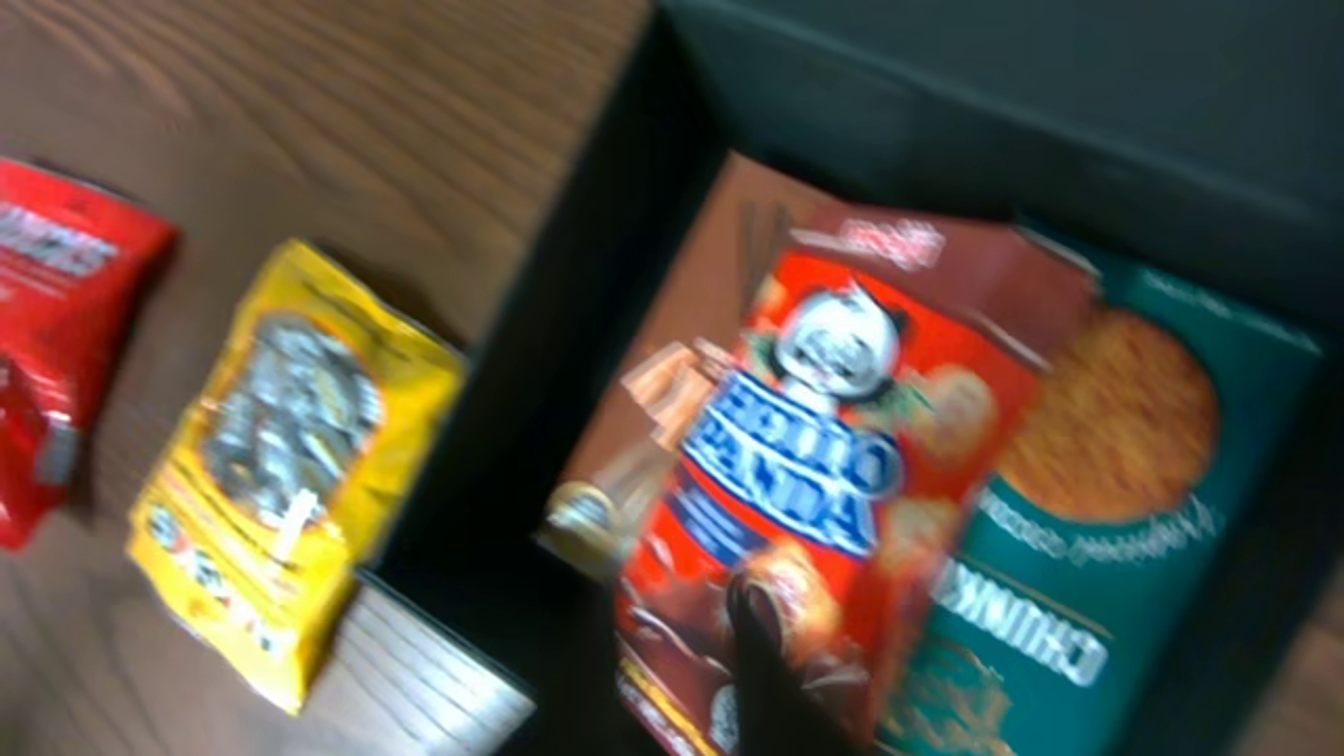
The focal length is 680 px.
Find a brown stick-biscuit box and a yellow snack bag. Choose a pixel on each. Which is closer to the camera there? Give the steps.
Brown stick-biscuit box: pixel (759, 202), depth ≈ 22.4 cm
Yellow snack bag: pixel (282, 479), depth ≈ 26.3 cm
Comparison: 22.4 < 26.3
Closer: brown stick-biscuit box
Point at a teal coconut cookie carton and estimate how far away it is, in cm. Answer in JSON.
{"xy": [1130, 465], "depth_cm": 17.7}
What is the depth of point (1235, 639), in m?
0.152
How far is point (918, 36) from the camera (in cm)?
16.6
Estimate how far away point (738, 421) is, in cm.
16.2
